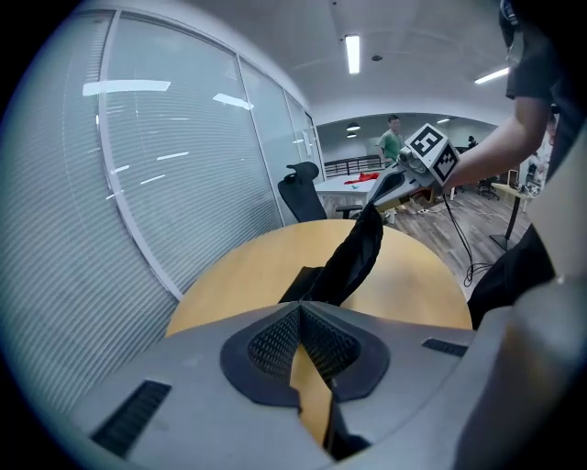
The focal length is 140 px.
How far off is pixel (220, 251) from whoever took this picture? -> 73.8 cm.
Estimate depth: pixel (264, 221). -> 114.2 cm.
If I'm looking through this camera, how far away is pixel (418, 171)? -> 19.1 cm.
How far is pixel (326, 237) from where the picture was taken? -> 62.3 cm.
